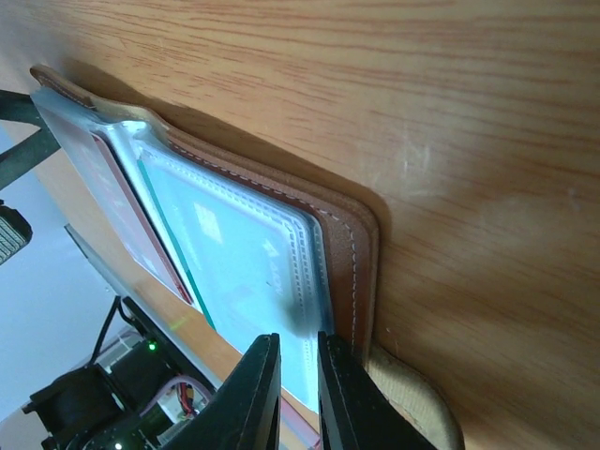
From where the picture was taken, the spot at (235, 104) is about 73 mm away.
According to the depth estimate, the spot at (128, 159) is 106 mm from the camera.
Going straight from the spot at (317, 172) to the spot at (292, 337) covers 54 mm.
